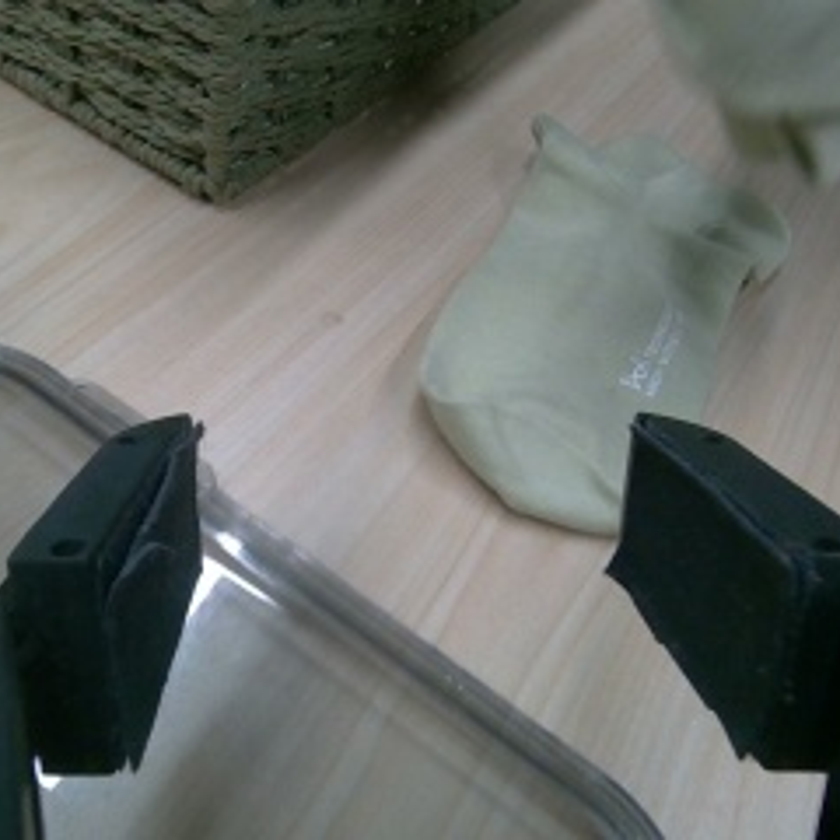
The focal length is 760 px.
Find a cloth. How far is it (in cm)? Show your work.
Position in the image: (579, 323)
Opposite edges: (478, 265), (709, 390)
Size in pixels = √((709 - 478)² + (390 - 265)²) = 263 px
Real size ≈ 7.6 cm
Distance from the camera = focal length × real size / size in pixels = 760 × 7.6 / 263 = 22.0 cm
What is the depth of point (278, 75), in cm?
21.5
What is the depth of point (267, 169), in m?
0.236
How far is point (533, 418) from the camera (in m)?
0.195
